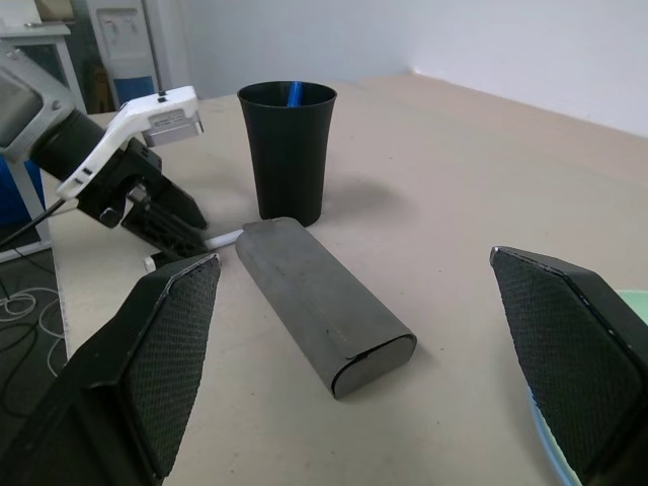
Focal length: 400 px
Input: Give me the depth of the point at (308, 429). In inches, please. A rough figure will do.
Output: 8 in
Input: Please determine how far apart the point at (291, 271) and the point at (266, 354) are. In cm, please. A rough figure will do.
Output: 6 cm
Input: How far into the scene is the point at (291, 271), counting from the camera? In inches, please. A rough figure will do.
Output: 11 in
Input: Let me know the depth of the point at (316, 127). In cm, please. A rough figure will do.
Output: 33 cm
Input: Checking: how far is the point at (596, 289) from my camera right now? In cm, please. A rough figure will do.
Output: 7 cm
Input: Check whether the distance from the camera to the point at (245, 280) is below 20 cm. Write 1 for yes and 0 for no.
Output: 0
